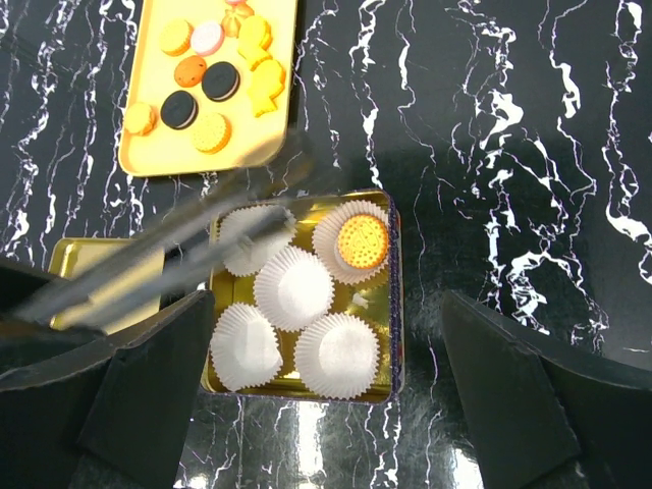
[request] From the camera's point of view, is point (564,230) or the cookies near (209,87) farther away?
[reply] the cookies near (209,87)
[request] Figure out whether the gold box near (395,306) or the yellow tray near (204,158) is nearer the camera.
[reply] the gold box
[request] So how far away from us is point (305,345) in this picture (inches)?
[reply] 13.3in
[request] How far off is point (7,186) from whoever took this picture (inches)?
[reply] 21.8in
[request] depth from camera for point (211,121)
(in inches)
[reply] 17.5in
